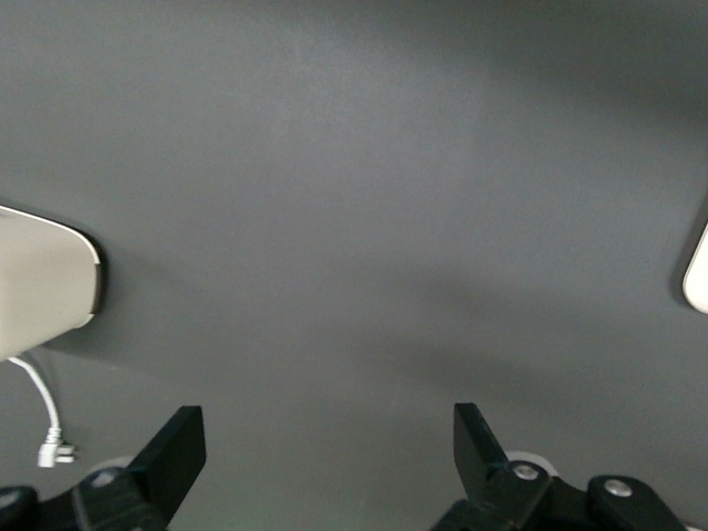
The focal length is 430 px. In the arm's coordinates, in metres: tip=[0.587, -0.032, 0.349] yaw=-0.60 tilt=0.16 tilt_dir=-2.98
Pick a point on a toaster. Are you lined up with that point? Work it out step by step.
Toaster: pixel (44, 290)
Going straight down, the gripper lands at: (383, 263)
Error right in the picture ≈ -0.356 m
Error up in the picture ≈ -0.012 m
Picture right, in the arm's axes = (cos(yaw), sin(yaw)) = (cos(-0.60), sin(-0.60)) = (0.825, -0.565)
Picture up, in the arm's axes = (-sin(yaw), cos(yaw)) = (0.565, 0.825)
Move = error right × picture right + error up × picture up = -0.356 × (0.825, -0.565) + (-0.012) × (0.565, 0.825) = (-0.300, 0.191) m
Target = tip + move = (0.587, -0.032) + (-0.300, 0.191) = (0.287, 0.159) m
Distance to move = √((-0.300)² + 0.191²) = 0.356 m
Lined up (within 0.02 m)? 0.356 ≥ 0.02, so no
